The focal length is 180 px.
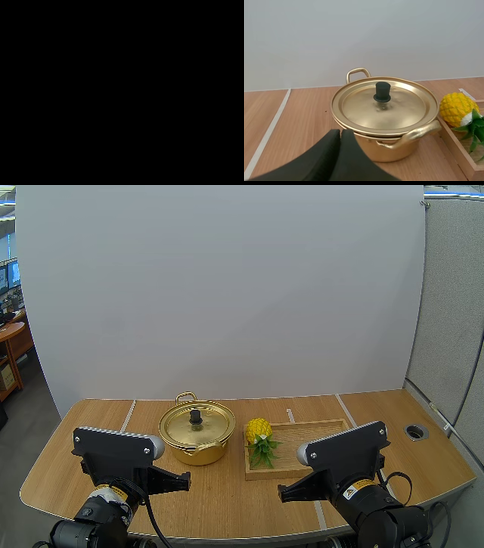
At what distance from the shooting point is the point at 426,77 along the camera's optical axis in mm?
510

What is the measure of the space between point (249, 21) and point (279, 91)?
18.0 cm

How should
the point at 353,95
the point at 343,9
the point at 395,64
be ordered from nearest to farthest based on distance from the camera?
the point at 353,95
the point at 343,9
the point at 395,64

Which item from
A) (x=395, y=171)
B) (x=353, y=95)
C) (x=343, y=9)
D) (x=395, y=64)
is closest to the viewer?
(x=395, y=171)

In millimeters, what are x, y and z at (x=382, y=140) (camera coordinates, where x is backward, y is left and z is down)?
(-220, -23, 62)

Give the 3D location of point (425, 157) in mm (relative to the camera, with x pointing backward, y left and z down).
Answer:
(-279, -96, 104)

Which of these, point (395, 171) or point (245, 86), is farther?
point (245, 86)

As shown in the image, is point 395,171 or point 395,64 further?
point 395,64

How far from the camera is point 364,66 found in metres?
0.48

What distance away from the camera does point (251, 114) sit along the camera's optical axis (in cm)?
38.5

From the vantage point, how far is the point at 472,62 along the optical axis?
50.1 centimetres

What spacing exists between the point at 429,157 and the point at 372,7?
12.94 inches

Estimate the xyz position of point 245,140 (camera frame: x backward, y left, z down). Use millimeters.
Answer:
(-318, 216, 90)

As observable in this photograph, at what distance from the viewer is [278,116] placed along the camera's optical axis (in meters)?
0.38

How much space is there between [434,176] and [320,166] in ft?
0.76

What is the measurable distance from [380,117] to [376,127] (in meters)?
0.02

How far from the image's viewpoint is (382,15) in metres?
0.42

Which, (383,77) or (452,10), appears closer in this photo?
(383,77)

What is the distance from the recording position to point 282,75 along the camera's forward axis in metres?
0.47

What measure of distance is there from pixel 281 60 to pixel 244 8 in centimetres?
13.0

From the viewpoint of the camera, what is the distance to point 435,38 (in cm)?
45.7

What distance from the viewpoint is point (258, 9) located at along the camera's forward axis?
0.38m

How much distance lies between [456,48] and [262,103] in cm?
51.4
